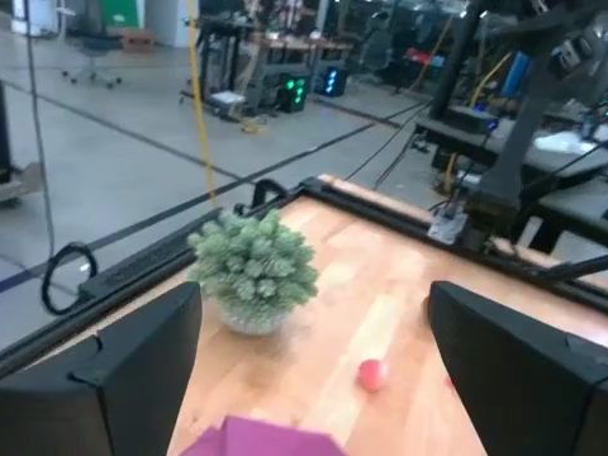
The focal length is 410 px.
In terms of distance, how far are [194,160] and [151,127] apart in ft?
2.520

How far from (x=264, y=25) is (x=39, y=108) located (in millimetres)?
2314

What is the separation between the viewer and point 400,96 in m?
6.259

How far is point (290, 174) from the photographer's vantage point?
328.5cm

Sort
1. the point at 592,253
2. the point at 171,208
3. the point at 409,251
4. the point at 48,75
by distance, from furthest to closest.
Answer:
the point at 48,75 → the point at 171,208 → the point at 592,253 → the point at 409,251

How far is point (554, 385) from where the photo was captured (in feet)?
0.219

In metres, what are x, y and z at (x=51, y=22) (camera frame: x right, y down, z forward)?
(-2.787, -2.270, 4.346)

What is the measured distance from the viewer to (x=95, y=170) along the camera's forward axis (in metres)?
2.623

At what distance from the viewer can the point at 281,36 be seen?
14.425ft

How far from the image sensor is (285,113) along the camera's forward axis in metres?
5.027

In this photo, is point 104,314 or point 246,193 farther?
point 246,193

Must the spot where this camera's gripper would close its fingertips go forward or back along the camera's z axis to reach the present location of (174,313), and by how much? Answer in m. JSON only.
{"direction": "back", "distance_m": 0.026}

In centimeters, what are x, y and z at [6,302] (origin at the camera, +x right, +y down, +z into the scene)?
(-115.5, 28.8, 151.6)

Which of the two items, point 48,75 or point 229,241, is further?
point 48,75

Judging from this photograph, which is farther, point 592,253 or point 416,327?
point 592,253

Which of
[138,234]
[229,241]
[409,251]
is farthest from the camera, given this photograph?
[138,234]

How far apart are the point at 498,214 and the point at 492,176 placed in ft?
0.238

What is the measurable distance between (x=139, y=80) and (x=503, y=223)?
5.037 metres

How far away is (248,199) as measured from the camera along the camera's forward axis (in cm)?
273.2

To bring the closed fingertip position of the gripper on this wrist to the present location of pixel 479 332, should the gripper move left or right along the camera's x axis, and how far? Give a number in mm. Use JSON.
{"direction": "right", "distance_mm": 32}

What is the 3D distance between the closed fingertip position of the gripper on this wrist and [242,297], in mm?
327

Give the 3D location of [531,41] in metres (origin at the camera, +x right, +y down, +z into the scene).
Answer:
(0.260, -0.214, 0.482)

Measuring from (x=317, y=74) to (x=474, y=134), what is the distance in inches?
181.22

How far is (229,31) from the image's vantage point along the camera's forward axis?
4178 millimetres

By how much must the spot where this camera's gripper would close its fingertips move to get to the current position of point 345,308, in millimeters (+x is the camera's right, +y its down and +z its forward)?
(54, 95, 482)

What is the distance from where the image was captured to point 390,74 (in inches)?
230.21

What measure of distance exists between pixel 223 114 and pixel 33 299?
308.7 centimetres
